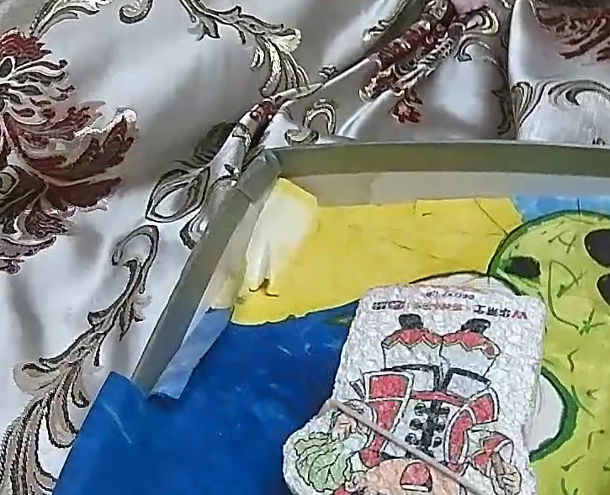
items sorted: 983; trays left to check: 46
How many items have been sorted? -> 983 items.
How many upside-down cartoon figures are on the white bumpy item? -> Just one.
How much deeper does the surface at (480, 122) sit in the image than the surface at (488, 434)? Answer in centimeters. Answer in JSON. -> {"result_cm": 27.7}
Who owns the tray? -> Can't tell from the photo.
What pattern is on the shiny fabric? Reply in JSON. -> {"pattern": "floral"}
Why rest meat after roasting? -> Resting lets the juices settle back through the meat, so less runs out when it's carved.
